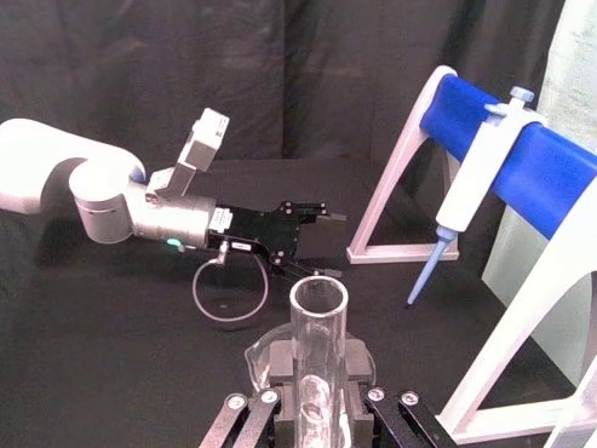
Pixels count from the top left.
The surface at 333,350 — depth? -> Roughly 14.0 centimetres.
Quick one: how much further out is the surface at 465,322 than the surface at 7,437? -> The surface at 465,322 sits 18.3 centimetres further back.
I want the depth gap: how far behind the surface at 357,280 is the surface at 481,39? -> It's 22.8 centimetres deeper.
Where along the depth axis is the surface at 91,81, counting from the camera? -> Somewhere near 82.2 centimetres.
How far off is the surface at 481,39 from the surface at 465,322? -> Looks like 55.9 centimetres.
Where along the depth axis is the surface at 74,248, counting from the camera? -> Roughly 64.9 centimetres.
